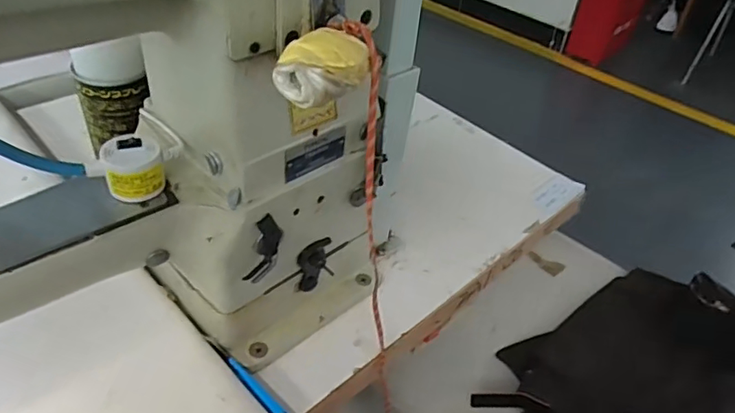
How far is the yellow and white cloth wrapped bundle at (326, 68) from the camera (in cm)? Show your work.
Edges: (272, 71), (369, 71)
Real size ~ 5.0 cm
Apparent size = 369 - 272 = 97 px
Focal length ~ 540 px
Depth = focal length * real size / apparent size = 540 * 5.0 / 97 = 27.8 cm
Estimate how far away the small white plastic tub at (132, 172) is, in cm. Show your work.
Edges: (132, 134), (132, 203)
Real size ~ 4.5 cm
Apparent size = 203 - 134 = 69 px
Depth = focal length * real size / apparent size = 540 * 4.5 / 69 = 35.2 cm
